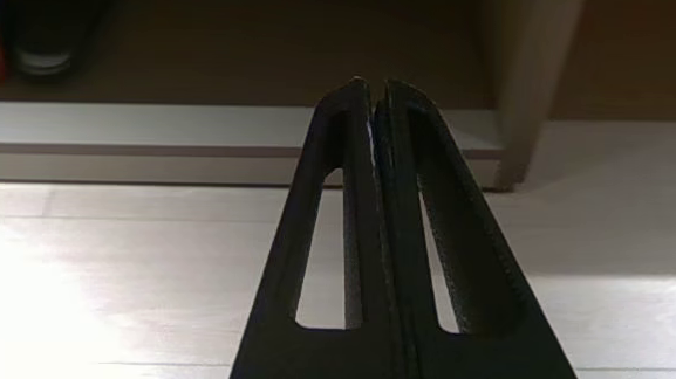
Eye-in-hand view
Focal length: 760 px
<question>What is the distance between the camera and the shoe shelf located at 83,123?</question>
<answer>It's about 93.4cm away.</answer>
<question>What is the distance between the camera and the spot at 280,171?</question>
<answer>I'd estimate 94.6cm.</answer>
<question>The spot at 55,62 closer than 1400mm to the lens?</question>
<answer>yes</answer>
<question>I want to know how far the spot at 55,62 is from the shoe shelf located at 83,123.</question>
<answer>Approximately 8.5cm.</answer>
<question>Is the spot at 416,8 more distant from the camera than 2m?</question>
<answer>no</answer>
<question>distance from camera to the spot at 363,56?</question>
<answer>Maybe 104.5cm.</answer>
